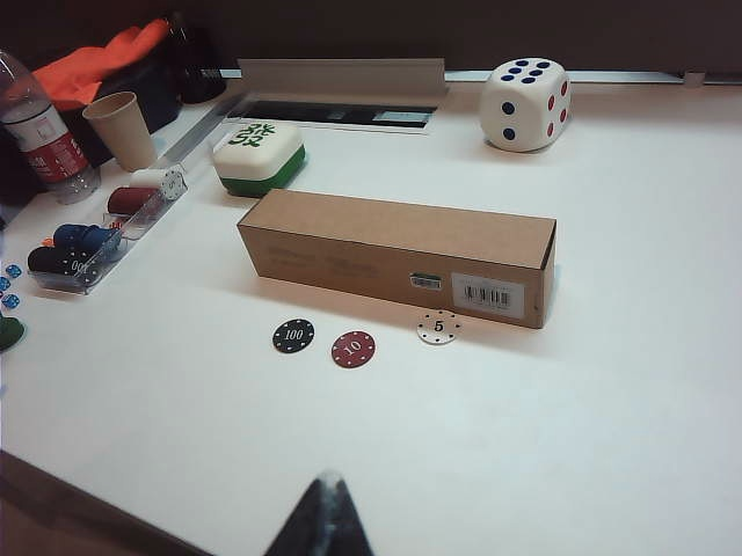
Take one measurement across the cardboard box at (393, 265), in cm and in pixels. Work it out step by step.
Real size ~ 9.0 cm
Edges: (390, 300), (400, 203)
Size in the image = sqrt((400 - 390)**2 + (300 - 203)**2) = 98 px
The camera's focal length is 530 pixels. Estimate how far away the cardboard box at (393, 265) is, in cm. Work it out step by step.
Distance from the camera = focal length * real size / size in the image = 530 * 9.0 / 98 = 48.7 cm
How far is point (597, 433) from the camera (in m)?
0.366
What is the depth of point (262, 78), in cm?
89.4
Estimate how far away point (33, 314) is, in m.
0.576
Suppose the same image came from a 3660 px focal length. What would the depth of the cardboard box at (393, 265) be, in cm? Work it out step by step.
Distance from the camera = focal length * real size / size in the image = 3660 * 9.0 / 98 = 336.1 cm
